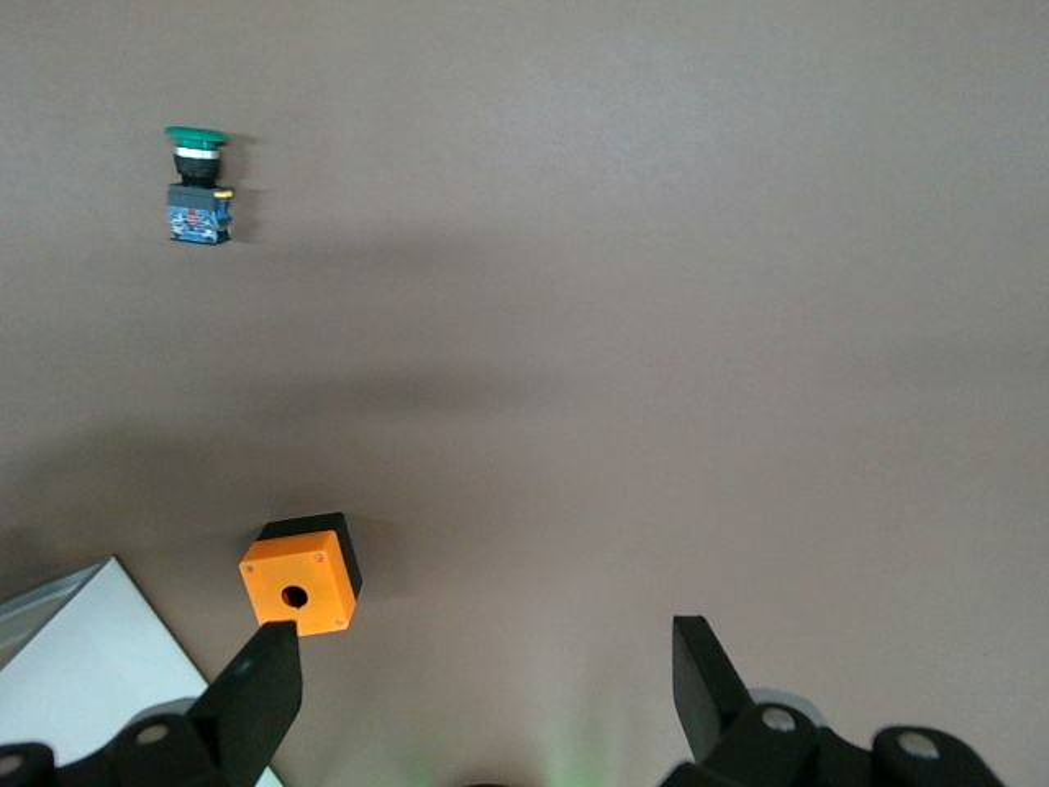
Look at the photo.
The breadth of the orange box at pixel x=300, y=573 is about 9.1 centimetres.
